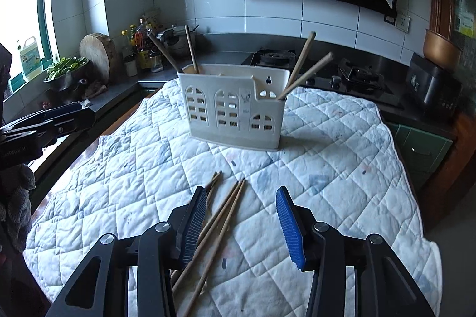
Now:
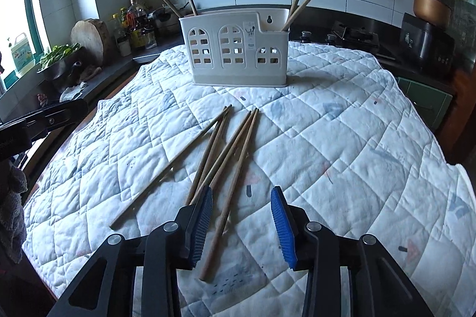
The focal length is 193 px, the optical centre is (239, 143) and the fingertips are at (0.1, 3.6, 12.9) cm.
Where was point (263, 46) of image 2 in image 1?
[258, 113]
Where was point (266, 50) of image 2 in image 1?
[261, 117]
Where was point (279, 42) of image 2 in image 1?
[275, 110]
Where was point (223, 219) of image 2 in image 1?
[201, 283]
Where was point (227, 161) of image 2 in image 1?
[210, 234]
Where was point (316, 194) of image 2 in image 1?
[280, 272]
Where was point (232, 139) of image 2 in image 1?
[217, 211]
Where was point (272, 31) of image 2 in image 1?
[269, 98]
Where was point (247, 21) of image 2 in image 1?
[243, 89]
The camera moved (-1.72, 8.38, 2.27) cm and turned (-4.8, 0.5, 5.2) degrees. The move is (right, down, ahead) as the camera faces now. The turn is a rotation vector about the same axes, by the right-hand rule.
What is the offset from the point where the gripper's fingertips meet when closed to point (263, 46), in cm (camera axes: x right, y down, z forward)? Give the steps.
Match in image 1: (258, 113)
Lens distortion: too large to triangulate
Estimated depth ≈ 29.1 cm
Right of the camera ≈ 4.1 cm
Down from the camera ≈ -16.3 cm
From the fingertips = (right, down, depth) - fingertips = (4.1, -16.3, 29.1) - (0.1, 3.6, 12.9) = (4.0, -19.9, 16.2) cm
Between the fingers? no
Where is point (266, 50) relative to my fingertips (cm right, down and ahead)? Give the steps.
Match in image 1: (261, 117)
Lens distortion: too large to triangulate
Estimated depth ≈ 29.5 cm
Right of the camera ≈ 4.6 cm
Down from the camera ≈ -15.8 cm
From the fingertips = (right, down, depth) - fingertips = (4.6, -15.8, 29.5) - (0.1, 3.6, 12.9) = (4.5, -19.4, 16.6) cm
Between the fingers? no
